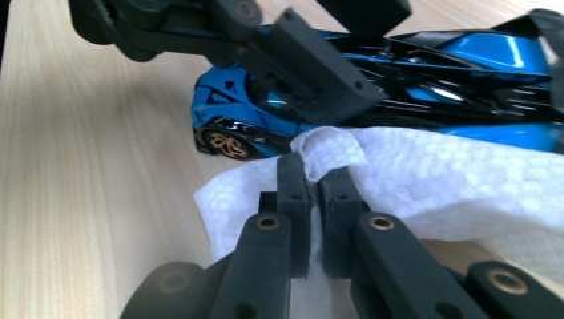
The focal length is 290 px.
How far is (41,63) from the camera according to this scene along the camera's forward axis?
0.218 metres

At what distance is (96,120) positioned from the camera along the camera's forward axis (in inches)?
6.69

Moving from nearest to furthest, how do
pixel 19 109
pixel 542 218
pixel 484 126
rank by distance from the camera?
pixel 542 218, pixel 484 126, pixel 19 109

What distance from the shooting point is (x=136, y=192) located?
0.136 meters

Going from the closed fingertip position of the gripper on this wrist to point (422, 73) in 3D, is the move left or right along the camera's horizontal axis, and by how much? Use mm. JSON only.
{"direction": "right", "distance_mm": 39}

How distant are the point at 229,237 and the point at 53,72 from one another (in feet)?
0.685

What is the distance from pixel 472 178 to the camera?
0.231ft

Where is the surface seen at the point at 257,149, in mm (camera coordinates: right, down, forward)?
(-9, -4, 112)

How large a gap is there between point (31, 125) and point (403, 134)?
215 mm

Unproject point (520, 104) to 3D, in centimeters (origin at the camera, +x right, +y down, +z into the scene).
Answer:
(7.6, -1.7, 9.1)

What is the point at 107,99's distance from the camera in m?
0.179

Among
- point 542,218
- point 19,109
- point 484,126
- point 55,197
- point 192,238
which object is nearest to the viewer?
point 542,218

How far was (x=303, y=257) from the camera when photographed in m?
0.074

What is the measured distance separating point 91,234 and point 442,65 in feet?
0.520

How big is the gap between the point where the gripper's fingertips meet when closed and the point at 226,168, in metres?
0.040

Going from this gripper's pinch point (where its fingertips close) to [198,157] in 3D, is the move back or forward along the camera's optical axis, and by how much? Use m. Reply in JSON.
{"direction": "forward", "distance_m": 0.028}

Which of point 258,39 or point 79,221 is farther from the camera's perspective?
point 79,221

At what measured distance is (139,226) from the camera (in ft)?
0.412

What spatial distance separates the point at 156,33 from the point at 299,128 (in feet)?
0.168

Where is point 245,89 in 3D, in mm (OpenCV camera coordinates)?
(-16, -30, 125)

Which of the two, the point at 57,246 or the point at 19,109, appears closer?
the point at 57,246

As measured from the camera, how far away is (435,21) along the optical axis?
0.525 feet

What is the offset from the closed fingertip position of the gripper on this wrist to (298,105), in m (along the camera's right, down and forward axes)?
(-0.004, -0.023, -0.024)

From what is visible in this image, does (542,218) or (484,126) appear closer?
(542,218)

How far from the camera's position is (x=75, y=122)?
0.172m

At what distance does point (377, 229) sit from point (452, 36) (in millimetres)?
92

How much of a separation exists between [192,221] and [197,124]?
4.1 centimetres
